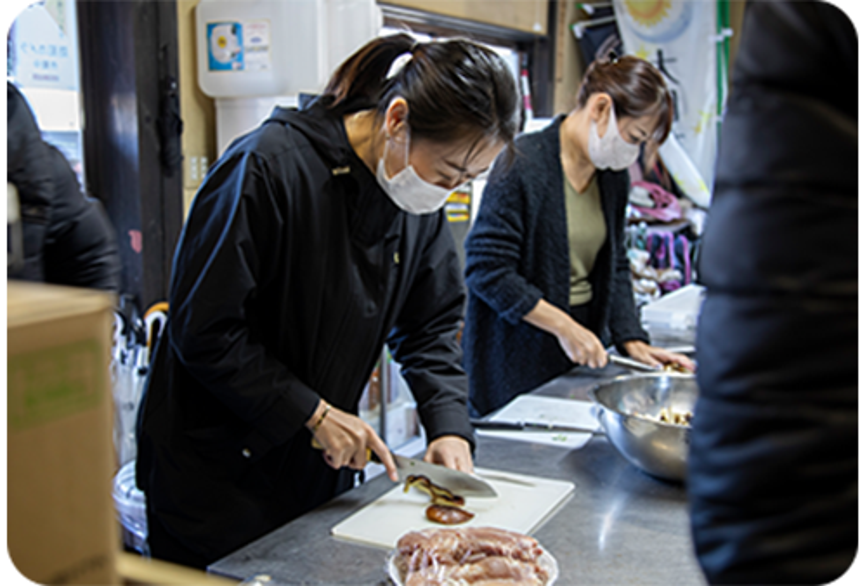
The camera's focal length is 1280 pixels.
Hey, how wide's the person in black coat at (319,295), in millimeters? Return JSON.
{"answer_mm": 512}
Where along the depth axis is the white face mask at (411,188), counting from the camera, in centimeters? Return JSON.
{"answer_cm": 209.4}
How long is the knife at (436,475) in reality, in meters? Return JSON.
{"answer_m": 0.297}
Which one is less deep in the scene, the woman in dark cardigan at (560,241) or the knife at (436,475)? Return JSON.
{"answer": "knife"}
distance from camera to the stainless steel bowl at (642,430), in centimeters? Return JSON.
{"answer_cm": 203.4}
